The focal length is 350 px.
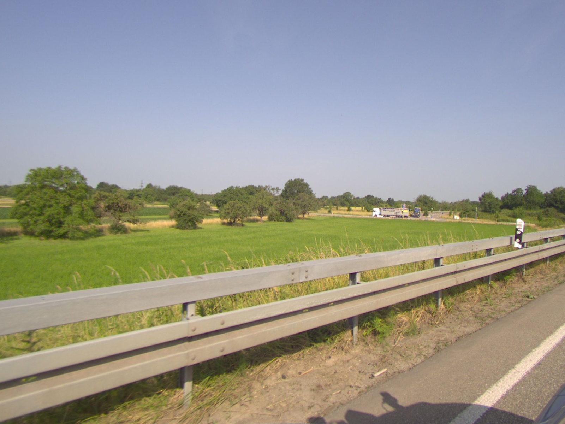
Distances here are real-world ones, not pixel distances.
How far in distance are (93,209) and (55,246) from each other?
20.6 m

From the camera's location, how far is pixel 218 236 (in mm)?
54037

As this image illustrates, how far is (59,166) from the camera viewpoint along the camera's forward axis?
152ft

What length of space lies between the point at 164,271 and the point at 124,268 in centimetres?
356

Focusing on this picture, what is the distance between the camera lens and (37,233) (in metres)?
44.0

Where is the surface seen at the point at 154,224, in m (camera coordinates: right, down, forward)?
(-25.92, 2.48, 72.31)

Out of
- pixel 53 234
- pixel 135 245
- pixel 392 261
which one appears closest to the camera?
pixel 392 261

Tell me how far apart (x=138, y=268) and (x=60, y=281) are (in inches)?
225

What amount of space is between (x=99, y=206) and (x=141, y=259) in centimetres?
2778

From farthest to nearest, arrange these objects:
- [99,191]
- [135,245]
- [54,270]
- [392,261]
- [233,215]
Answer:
1. [233,215]
2. [99,191]
3. [135,245]
4. [392,261]
5. [54,270]

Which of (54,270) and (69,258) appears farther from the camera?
(69,258)

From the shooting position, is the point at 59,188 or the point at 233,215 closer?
the point at 59,188

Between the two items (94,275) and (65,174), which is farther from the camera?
(65,174)

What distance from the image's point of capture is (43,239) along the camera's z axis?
44.9m

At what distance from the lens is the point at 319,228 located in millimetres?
76899

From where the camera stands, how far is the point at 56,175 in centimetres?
4623

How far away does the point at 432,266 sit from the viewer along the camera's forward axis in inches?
335

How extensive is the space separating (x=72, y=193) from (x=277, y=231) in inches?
1290

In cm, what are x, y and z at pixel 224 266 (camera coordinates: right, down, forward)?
(-497, 446, 3028)

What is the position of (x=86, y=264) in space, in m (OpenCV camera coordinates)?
(-15.45, 3.99, 28.25)

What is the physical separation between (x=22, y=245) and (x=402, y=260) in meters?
40.6

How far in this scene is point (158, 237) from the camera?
163ft

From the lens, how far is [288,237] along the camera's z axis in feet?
184
